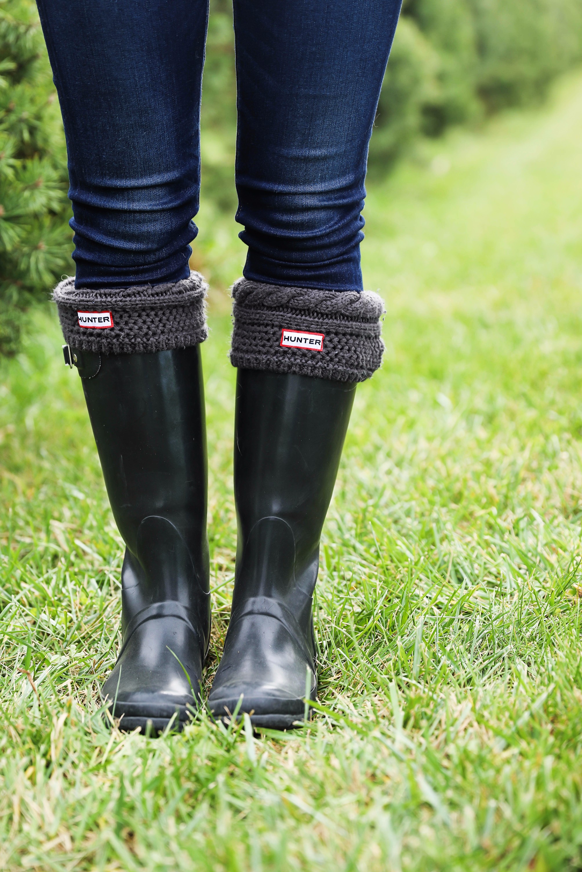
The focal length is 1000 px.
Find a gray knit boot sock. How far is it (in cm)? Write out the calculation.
Position in the image: (133, 316)
Endpoints: (59, 317), (204, 314)
Size in the image = sqrt((204 - 59)^2 + (317 - 314)^2) = 145 px
Physical size: about 13.5 cm
Depth = focal length * physical size / size in the image = 1000 * 13.5 / 145 = 93.1 cm
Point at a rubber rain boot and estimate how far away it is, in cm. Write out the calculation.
Position in the image: (154, 525)
Endpoints: (146, 355), (164, 726)
Size in the image = sqrt((164 - 146)^2 + (726 - 355)^2) = 371 px
Physical size: about 35.8 cm
Depth = focal length * physical size / size in the image = 1000 * 35.8 / 371 = 96.5 cm
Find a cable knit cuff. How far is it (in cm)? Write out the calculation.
Position in the image: (305, 330)
Endpoints: (234, 322), (382, 343)
Size in the image = sqrt((382 - 234)^2 + (343 - 322)^2) = 149 px
Physical size: about 14.1 cm
Depth = focal length * physical size / size in the image = 1000 * 14.1 / 149 = 94.6 cm
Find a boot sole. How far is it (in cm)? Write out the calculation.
Position in the image: (264, 712)
Endpoints: (211, 709), (311, 715)
Size in the image = sqrt((311 - 211)^2 + (715 - 709)^2) = 100 px
Physical size: about 8.7 cm
Depth = focal length * physical size / size in the image = 1000 * 8.7 / 100 = 87.0 cm
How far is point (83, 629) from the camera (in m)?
1.059
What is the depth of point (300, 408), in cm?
95.4
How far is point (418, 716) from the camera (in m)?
0.868
